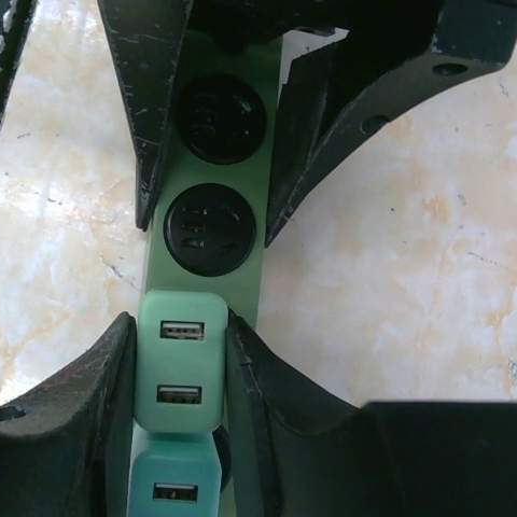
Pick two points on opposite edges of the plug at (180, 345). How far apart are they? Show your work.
Real size ≈ 3.9 cm
Edge pixels: (176, 432), (184, 292)
Size in pixels = √((184 - 176)² + (432 - 292)²) = 140 px
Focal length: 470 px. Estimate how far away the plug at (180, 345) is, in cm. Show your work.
Depth = focal length × real size / size in pixels = 470 × 3.9 / 140 = 13.1 cm
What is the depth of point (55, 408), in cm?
7.5
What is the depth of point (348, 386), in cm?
21.7
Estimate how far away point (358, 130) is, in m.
0.143
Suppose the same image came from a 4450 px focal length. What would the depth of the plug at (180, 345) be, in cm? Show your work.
Depth = focal length × real size / size in pixels = 4450 × 3.9 / 140 = 124.0 cm
